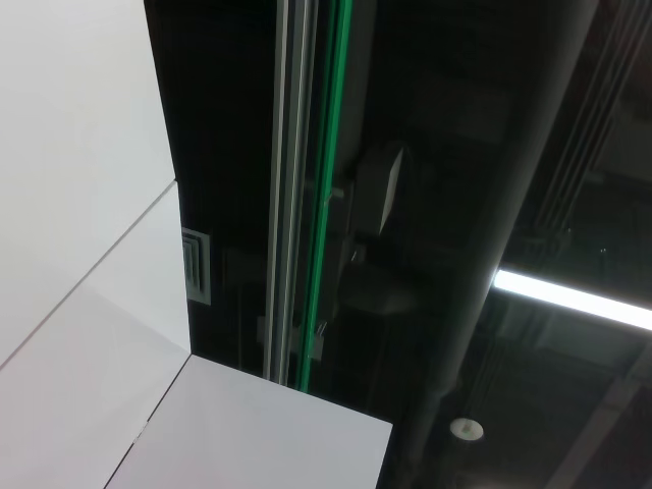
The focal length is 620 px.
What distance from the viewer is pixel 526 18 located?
2162 millimetres

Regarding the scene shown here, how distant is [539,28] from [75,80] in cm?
195.2

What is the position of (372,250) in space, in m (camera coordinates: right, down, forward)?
(0.264, 0.013, 3.077)

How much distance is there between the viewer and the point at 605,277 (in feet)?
9.53

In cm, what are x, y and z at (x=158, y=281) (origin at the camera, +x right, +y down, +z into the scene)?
(-24.1, 5.1, 93.2)

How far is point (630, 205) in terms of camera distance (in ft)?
8.56

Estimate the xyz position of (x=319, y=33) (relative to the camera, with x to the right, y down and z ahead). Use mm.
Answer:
(1, -766, 2227)

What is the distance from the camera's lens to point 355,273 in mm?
3217

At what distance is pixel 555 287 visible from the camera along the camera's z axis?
3.04 meters

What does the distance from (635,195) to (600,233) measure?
24.4 centimetres

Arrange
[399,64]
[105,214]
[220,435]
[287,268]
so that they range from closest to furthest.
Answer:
[105,214]
[220,435]
[399,64]
[287,268]

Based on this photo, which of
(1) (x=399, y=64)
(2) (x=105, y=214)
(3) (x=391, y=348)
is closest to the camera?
(2) (x=105, y=214)

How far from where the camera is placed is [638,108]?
7.625 feet

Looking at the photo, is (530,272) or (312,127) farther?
(530,272)

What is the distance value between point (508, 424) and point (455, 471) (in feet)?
2.50

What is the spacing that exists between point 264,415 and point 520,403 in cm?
308.9

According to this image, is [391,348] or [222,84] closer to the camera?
[222,84]

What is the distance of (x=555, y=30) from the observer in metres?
2.15

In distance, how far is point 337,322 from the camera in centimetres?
353.3

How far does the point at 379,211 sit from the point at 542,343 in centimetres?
126.9

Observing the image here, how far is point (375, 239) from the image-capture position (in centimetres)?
303.0

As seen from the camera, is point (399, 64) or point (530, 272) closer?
point (399, 64)

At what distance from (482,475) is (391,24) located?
3.38 metres
